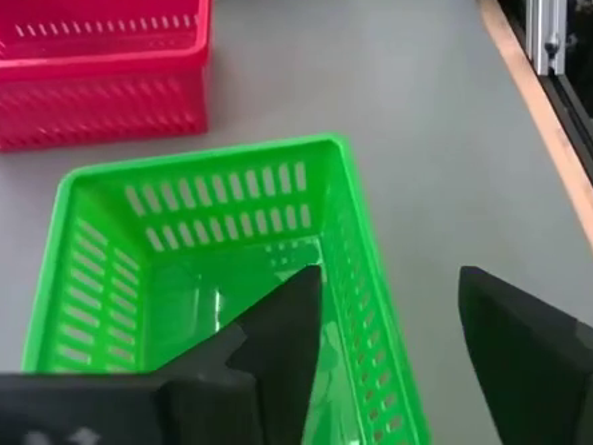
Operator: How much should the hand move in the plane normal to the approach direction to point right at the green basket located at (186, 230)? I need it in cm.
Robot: Left by 8.6 cm and down by 2.1 cm
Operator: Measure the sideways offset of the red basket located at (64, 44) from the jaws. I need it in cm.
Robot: Left by 20.4 cm
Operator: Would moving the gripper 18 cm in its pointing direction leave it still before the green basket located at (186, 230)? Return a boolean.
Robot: False
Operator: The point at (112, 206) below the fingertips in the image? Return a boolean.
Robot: False
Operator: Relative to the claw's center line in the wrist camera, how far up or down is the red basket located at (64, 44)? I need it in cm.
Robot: Up by 6.1 cm
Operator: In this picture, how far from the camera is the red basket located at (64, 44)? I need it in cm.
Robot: 28.7 cm
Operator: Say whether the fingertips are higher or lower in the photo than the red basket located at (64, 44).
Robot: Lower
